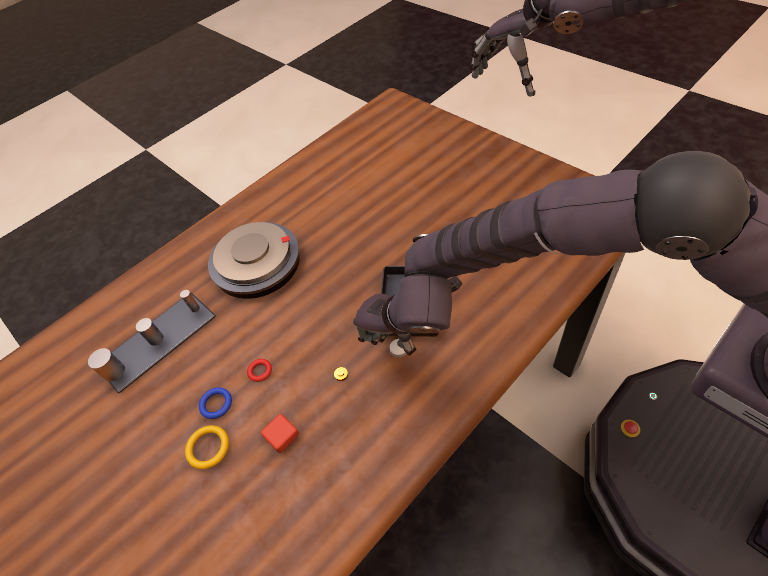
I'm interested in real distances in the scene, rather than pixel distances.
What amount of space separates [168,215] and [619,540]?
86.77 inches

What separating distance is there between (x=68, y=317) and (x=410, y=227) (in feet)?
2.62

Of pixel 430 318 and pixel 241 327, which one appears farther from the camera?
pixel 241 327

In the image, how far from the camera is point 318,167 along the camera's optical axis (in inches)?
54.14

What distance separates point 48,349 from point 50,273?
1.42 meters

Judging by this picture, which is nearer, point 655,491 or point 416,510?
point 655,491

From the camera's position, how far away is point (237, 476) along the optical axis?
0.90 m

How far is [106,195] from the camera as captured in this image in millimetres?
2578

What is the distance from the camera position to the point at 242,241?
115.7 centimetres

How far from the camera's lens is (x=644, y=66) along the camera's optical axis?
273.9 cm

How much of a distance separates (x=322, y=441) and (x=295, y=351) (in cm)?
20.0

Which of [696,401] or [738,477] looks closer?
[738,477]

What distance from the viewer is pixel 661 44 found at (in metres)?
2.85

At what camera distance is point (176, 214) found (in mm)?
2435

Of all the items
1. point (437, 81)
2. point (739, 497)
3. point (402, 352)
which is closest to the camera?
point (402, 352)

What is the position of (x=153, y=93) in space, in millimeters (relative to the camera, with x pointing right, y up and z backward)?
(-1397, 1179, -3121)

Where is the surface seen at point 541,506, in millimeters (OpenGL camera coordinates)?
(457, -634, -1495)

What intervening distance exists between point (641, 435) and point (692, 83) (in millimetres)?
2104

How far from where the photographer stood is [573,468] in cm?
154.9

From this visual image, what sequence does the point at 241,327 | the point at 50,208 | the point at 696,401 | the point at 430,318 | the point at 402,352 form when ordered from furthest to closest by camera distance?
the point at 50,208, the point at 696,401, the point at 241,327, the point at 402,352, the point at 430,318

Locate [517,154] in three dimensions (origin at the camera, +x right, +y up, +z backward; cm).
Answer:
(34.2, 34.2, -132.0)

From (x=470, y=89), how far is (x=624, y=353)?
1693mm

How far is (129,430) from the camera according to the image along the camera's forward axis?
0.97 m
